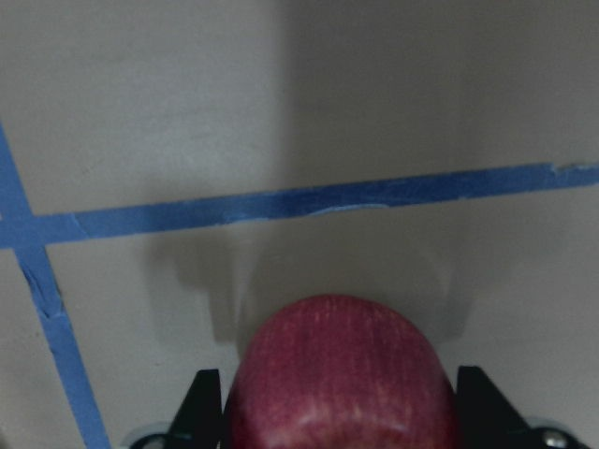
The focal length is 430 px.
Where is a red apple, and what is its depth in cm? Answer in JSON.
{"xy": [338, 373], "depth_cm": 11.7}
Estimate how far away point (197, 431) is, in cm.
11.7
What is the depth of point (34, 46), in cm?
11.9
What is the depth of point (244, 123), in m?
0.132
